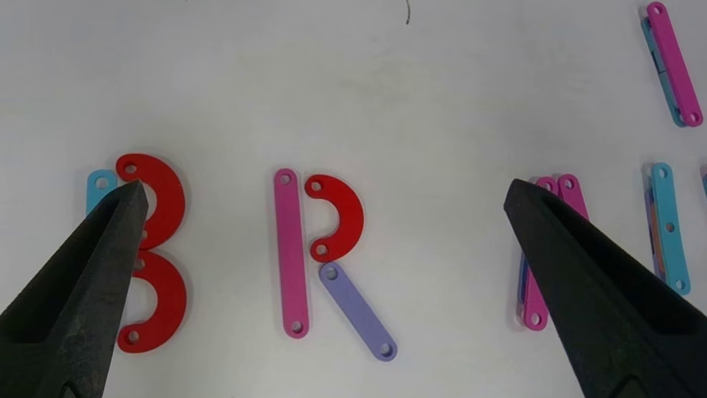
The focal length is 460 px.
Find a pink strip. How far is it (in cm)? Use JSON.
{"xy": [294, 294], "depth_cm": 34.6}
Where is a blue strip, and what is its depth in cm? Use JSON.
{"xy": [662, 174], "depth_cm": 42.5}
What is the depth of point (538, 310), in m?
0.370
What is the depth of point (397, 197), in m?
0.380
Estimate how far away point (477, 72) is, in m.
0.417
